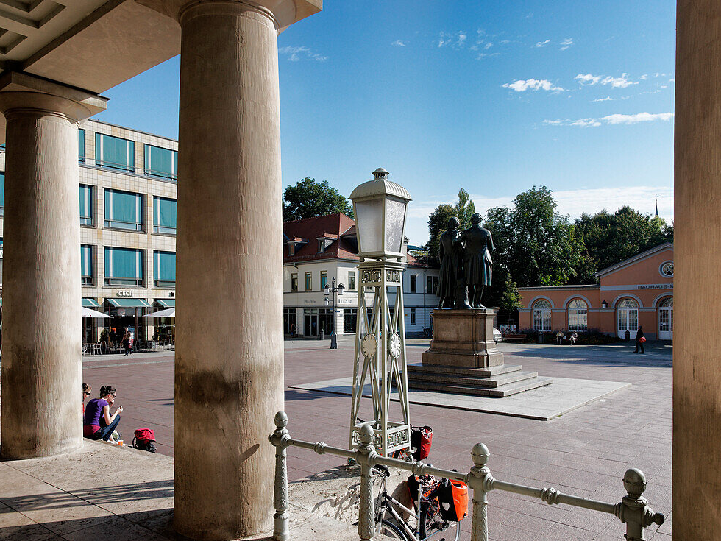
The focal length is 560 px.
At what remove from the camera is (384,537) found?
3699 mm

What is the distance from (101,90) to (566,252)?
51.4 metres

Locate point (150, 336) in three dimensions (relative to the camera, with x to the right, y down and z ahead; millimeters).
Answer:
(-13022, 4061, 34460)

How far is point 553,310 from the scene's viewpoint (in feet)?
139

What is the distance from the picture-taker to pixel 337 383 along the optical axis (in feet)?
50.6

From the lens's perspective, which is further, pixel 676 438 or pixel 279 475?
pixel 279 475

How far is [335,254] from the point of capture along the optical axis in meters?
44.7

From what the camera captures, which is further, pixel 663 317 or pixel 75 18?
pixel 663 317

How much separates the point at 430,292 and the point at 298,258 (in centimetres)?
1377

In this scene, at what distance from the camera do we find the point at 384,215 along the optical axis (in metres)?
5.40

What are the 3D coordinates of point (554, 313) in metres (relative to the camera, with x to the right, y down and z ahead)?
(14.66, 3.23, 42.27)

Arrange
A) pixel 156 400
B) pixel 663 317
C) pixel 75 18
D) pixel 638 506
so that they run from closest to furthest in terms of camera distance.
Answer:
pixel 638 506 < pixel 75 18 < pixel 156 400 < pixel 663 317

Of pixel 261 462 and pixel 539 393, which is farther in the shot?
pixel 539 393

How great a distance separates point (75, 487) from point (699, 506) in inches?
193

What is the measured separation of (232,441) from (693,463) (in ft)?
8.77

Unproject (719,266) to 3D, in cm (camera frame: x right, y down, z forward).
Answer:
(146, -2, 228)

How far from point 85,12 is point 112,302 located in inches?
1183

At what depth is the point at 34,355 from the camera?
6031 millimetres

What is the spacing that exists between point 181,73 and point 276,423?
8.43 feet

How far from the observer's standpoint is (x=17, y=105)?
20.1ft

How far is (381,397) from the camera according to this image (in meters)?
5.28

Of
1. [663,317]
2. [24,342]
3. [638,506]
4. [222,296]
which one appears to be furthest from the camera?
[663,317]

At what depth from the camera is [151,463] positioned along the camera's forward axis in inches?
228
